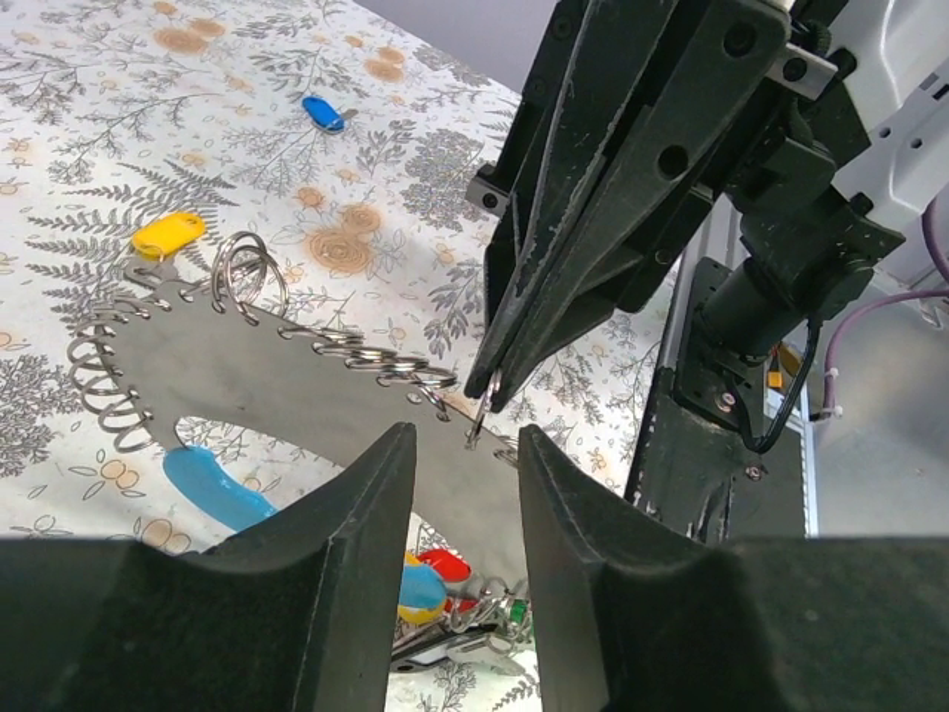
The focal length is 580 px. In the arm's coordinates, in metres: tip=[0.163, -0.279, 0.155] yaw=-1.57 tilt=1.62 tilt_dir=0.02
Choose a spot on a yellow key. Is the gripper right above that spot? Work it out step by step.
Yellow key: at (169, 233)
Spot straight below the gripper: (354, 618)
Offset right in the image ~ -0.141 m
Offset up in the image ~ 0.198 m
Image right, in the arm's axes = (cos(yaw), sin(yaw)) = (cos(-1.57), sin(-1.57)) = (0.001, -1.000)
Image up, in the arm's axes = (-sin(yaw), cos(yaw)) = (1.000, 0.001)
Move = offset right * image right + offset up * image up = -0.141 * (0.001, -1.000) + 0.198 * (1.000, 0.001) = (0.198, 0.141) m
Goal = tip + move = (0.163, -0.279) + (0.198, 0.141) = (0.361, -0.138) m
Length of the move = sqrt(0.198**2 + 0.141**2) = 0.243 m
Lined up (within 0.02 m)? 0.243 >= 0.02, so no
